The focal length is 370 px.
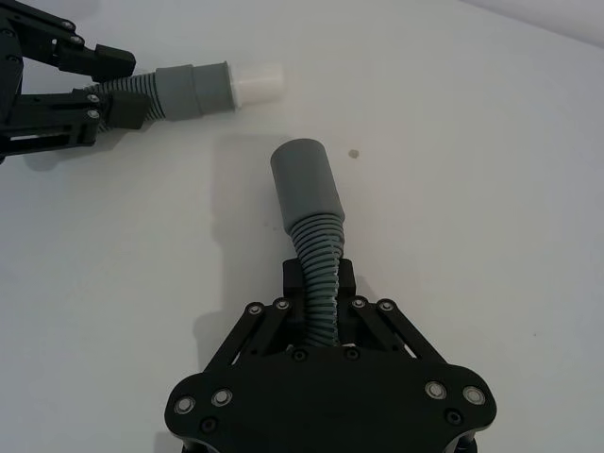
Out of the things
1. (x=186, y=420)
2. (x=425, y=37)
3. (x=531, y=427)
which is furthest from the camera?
(x=425, y=37)

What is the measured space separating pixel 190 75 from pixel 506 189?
0.472 feet

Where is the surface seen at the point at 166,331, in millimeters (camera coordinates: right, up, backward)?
(-52, -41, -146)

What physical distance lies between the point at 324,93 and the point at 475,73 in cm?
7.3

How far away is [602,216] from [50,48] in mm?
241

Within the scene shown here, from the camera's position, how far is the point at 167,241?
15.6 cm

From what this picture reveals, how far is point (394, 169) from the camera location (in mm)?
163

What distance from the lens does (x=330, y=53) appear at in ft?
0.596

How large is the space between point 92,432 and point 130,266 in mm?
62

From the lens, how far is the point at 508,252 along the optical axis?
15.1cm

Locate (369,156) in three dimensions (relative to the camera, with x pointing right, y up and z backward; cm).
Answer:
(3.1, 3.1, -16.5)

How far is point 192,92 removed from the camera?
0.159m

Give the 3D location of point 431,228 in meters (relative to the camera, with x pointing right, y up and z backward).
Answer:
(0.055, -0.001, -0.154)

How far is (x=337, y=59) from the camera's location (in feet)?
0.592

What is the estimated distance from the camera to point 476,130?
167 millimetres

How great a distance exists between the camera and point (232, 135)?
0.556ft

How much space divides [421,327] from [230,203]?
0.304 feet

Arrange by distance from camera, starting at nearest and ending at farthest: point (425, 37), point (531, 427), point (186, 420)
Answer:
point (186, 420) < point (531, 427) < point (425, 37)

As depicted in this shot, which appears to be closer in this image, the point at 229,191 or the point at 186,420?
the point at 186,420

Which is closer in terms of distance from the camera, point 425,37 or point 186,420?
point 186,420

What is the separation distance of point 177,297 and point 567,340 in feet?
0.500

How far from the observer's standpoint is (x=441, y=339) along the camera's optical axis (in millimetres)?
142

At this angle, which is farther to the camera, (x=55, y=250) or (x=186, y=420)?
(x=55, y=250)
